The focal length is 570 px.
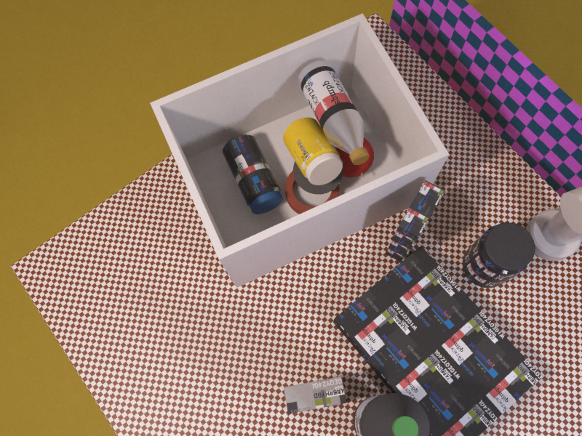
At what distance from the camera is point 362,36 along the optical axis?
1.015 metres

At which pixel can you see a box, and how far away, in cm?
[436,347], 98.4 cm

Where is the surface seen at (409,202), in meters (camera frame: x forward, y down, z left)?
(1.083, -0.030, -0.225)

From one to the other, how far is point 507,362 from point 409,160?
15.37 inches

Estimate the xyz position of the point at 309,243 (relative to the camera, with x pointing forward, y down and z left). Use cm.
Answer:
(102.4, 4.5, -3.3)

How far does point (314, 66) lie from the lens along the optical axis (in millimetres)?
1022

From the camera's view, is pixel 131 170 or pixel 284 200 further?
pixel 131 170

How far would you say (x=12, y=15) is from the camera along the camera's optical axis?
2.102 meters

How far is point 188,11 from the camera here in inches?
81.93

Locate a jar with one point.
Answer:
[498,255]

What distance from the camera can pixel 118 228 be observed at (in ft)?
3.698

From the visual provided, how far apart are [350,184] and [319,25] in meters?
1.099

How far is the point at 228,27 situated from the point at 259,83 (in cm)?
112.3

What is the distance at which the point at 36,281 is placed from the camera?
1099mm

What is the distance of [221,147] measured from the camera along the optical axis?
1.171 meters

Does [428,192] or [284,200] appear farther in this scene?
[284,200]

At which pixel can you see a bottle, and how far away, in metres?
(334, 109), 0.971 metres

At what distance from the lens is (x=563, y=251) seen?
1046 mm

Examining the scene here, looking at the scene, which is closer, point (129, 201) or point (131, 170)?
point (129, 201)

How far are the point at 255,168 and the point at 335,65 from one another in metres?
0.251
